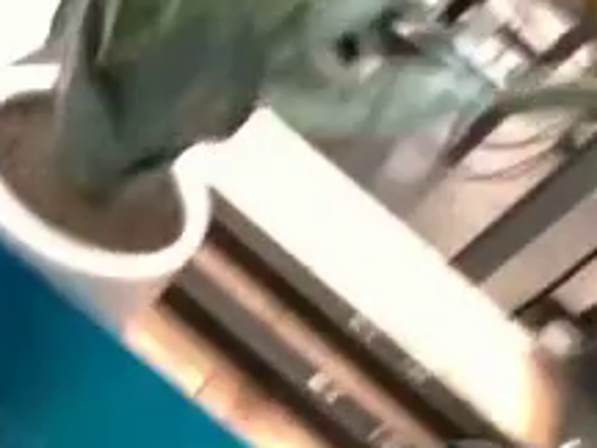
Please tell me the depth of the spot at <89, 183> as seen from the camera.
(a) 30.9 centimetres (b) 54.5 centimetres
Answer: (a) 30.9 centimetres
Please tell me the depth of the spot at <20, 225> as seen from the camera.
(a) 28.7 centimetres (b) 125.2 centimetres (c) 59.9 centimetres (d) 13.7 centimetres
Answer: (a) 28.7 centimetres
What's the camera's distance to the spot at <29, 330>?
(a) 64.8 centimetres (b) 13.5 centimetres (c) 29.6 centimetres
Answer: (c) 29.6 centimetres
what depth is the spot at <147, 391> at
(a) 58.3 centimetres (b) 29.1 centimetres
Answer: (b) 29.1 centimetres
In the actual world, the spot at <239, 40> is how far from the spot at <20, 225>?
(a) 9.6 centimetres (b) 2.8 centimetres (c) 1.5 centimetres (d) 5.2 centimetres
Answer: (a) 9.6 centimetres
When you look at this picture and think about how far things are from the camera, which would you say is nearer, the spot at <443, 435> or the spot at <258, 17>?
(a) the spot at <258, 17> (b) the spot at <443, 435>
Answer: (a) the spot at <258, 17>
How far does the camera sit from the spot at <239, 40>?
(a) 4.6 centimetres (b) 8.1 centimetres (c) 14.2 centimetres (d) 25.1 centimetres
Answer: (d) 25.1 centimetres
